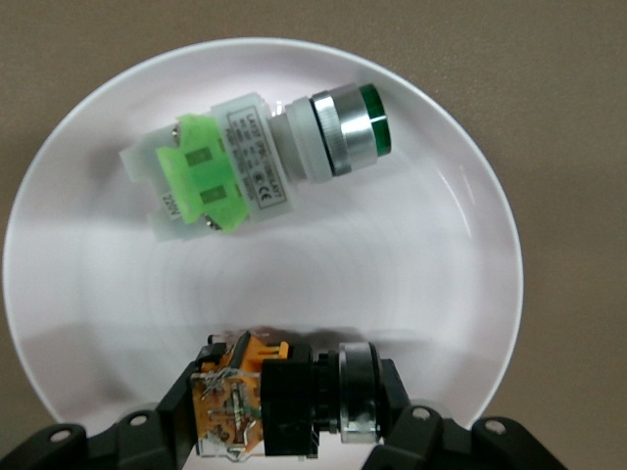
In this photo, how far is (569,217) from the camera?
0.15m

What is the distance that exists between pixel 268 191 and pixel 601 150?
0.13 m

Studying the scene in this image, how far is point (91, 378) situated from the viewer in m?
0.15

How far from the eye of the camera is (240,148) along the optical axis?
110 millimetres

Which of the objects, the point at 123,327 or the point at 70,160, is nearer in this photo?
the point at 70,160

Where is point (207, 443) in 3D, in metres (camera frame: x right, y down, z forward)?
(-0.037, 0.071, 0.130)

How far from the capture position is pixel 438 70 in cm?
13.5

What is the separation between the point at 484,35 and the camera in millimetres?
132

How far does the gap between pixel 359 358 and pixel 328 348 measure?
0.096 ft

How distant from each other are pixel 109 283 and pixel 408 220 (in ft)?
0.40

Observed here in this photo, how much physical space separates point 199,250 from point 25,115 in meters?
0.08

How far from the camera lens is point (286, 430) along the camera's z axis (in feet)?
0.41

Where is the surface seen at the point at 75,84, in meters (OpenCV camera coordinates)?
(-0.086, -0.054, 0.134)

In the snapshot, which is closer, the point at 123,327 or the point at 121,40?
the point at 121,40

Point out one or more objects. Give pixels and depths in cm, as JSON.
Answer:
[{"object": "orange switch", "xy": [278, 401], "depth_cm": 12.5}, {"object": "green switch", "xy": [260, 162], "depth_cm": 11.1}]

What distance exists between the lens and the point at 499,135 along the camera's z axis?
0.14m

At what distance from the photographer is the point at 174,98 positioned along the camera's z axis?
0.12 meters

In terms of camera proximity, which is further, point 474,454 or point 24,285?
point 24,285
